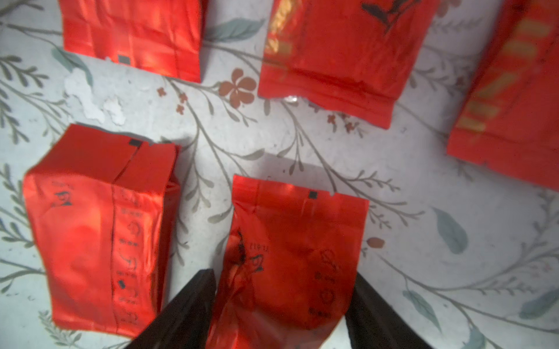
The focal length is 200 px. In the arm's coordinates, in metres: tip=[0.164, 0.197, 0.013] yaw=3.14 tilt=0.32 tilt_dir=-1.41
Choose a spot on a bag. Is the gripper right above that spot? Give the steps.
Bag: at (102, 189)
Spot straight below the gripper: (278, 282)
Offset right in the picture ≈ -0.071 m
Offset up in the picture ≈ 0.045 m
Picture right, in the arm's axes = (cos(yaw), sin(yaw)) = (cos(3.14), sin(3.14)) = (-1.000, 0.002)
Picture up, in the arm's axes = (-sin(yaw), cos(yaw)) = (-0.002, -1.000)
Move = offset right × picture right + offset up × picture up = -0.071 × (-1.000, 0.002) + 0.045 × (-0.002, -1.000) = (0.071, -0.045) m
Goal = tip + move = (0.164, 0.197) + (0.071, -0.045) = (0.235, 0.152) m
Distance to move = √(0.071² + (-0.045)²) = 0.084 m
Lined up (within 0.02 m)? 0.084 ≥ 0.02, so no
